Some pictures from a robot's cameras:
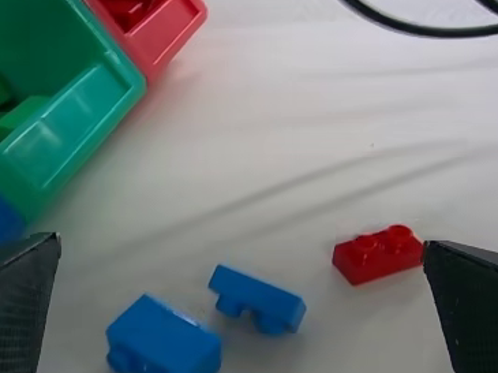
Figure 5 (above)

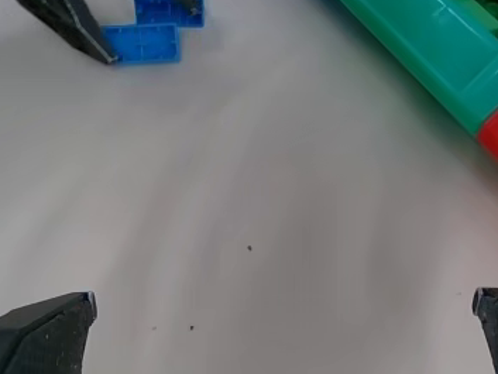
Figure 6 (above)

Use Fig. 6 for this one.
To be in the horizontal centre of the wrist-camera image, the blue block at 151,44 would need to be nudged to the right.
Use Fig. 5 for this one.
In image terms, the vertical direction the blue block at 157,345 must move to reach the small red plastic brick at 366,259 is up.
